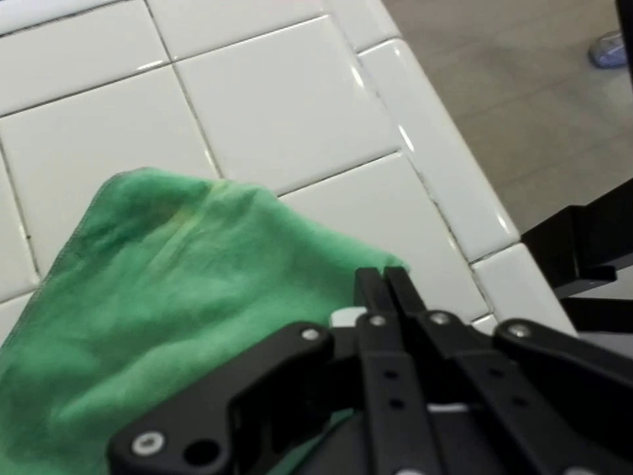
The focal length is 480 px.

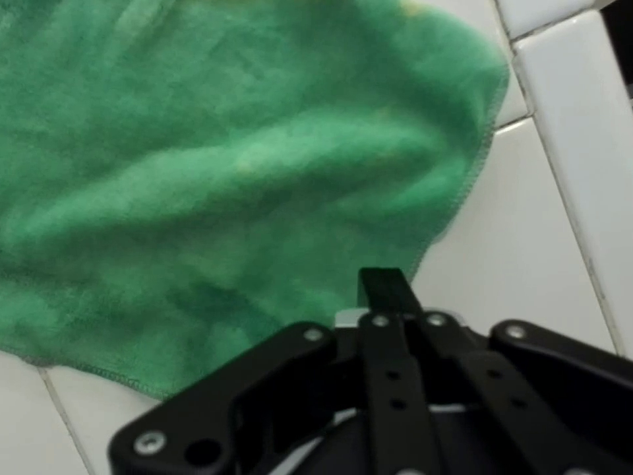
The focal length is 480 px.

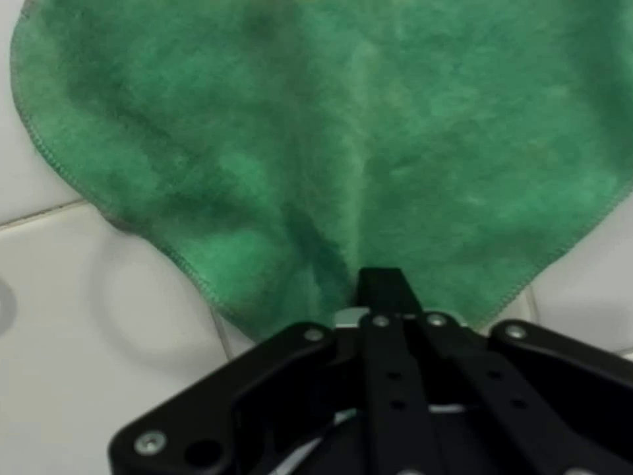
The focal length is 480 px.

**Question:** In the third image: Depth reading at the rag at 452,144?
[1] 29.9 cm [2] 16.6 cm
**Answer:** [2]

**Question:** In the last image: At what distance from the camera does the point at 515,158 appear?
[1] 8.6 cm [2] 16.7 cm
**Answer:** [2]

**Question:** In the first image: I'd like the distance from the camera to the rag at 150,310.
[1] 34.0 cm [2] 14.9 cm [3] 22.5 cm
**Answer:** [3]

